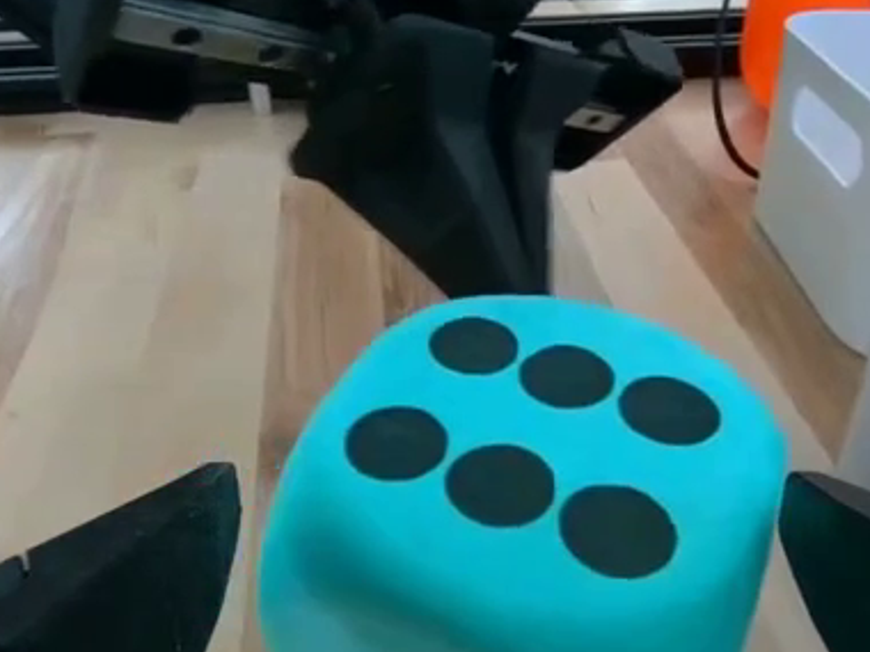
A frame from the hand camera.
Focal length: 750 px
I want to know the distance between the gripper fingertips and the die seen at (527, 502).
0.5 inches
